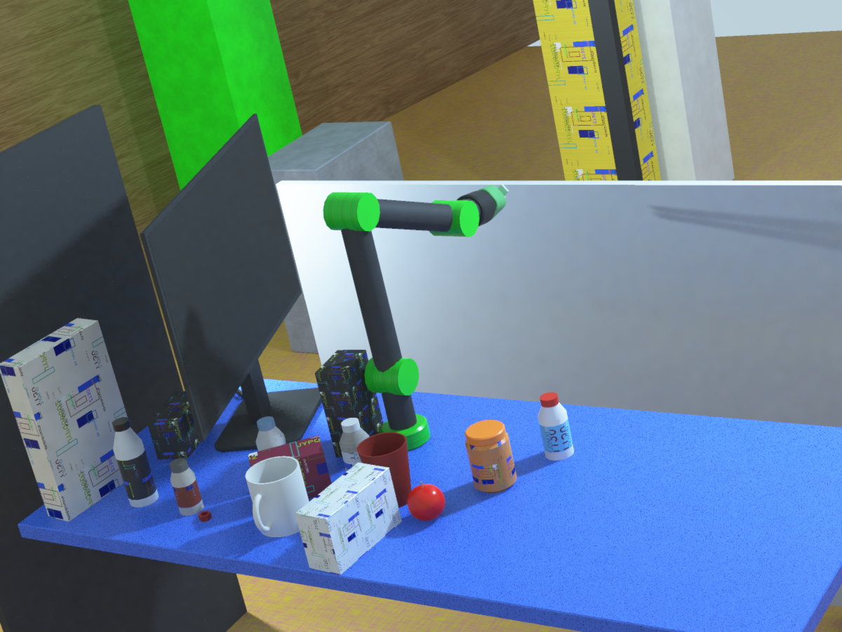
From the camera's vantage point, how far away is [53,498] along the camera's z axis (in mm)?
2900

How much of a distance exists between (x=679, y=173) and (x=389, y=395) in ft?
8.778

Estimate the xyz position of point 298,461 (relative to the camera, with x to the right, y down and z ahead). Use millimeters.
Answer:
(-206, 245, 2775)

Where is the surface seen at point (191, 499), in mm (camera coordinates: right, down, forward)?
(-392, 314, 2825)

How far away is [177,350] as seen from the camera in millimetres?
2725

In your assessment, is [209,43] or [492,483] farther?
[209,43]

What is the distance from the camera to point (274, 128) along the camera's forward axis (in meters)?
5.890

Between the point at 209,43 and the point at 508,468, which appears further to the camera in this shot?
the point at 209,43

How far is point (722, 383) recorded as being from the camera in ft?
10.357

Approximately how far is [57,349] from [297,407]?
0.492 metres

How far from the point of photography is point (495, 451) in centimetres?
265.4

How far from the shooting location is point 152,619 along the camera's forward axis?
11.204 feet

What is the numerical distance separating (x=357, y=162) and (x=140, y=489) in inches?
80.81

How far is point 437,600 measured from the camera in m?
2.460

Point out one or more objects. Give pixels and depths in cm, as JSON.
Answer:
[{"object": "bottle", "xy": [133, 465], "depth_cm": 286.9}]

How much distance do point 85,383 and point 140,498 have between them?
0.743 feet

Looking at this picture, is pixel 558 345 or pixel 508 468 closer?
pixel 508 468

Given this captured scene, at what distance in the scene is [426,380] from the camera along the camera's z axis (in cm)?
355.1
